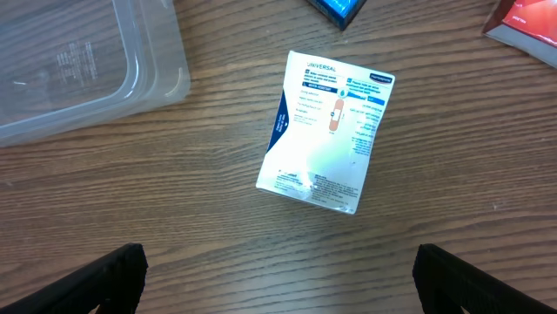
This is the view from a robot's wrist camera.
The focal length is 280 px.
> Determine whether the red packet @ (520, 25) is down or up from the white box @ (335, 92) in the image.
up
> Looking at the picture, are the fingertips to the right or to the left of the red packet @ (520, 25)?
left
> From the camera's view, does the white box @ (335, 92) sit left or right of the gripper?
right
